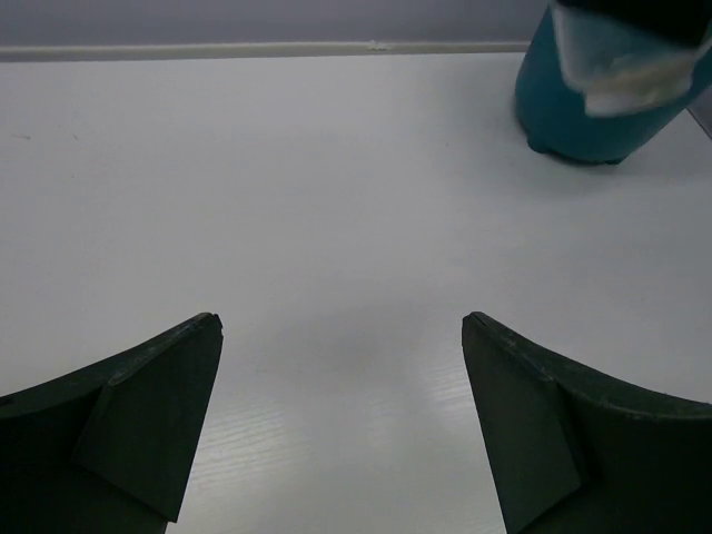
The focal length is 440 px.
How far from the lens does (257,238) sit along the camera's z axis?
1.562ft

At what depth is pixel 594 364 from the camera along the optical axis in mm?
464

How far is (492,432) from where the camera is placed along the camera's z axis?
121 millimetres

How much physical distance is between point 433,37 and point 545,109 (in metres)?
0.263

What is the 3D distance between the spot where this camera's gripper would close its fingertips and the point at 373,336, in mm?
297

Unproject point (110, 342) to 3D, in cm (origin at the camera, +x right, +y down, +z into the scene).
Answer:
(-23.0, 6.4, 40.0)

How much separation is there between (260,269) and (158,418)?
360 mm

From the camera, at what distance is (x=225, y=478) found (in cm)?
36.2

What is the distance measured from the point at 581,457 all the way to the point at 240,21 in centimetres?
71.1

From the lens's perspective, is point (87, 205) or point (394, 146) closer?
point (87, 205)

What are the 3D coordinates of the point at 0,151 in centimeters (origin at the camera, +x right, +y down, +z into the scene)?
(-40.0, -13.6, 48.0)

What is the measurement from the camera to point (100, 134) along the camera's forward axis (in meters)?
0.513

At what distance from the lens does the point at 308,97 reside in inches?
23.42

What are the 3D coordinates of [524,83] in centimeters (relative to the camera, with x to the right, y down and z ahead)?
(22.6, -25.9, 58.9)

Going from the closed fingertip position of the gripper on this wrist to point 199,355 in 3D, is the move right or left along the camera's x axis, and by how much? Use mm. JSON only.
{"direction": "left", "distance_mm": 43}

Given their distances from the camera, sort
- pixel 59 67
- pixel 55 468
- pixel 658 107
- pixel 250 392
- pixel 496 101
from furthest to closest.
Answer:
pixel 496 101
pixel 59 67
pixel 658 107
pixel 250 392
pixel 55 468

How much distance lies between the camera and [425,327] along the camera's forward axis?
0.456 m

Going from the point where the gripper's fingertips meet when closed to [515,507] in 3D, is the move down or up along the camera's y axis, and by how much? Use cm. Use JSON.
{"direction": "down", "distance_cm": 4.0}

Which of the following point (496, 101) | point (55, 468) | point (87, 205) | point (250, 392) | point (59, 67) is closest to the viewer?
point (55, 468)

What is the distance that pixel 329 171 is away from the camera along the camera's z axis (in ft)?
1.761

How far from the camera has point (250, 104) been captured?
1.880 ft

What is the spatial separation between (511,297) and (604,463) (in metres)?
0.443

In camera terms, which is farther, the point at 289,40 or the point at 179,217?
the point at 289,40

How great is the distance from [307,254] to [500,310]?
0.220 metres

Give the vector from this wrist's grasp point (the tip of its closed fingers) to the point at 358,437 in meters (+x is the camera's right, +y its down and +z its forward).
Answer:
(0.006, 0.133, 0.244)

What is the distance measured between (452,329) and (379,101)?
1.129ft

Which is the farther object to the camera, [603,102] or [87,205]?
[603,102]
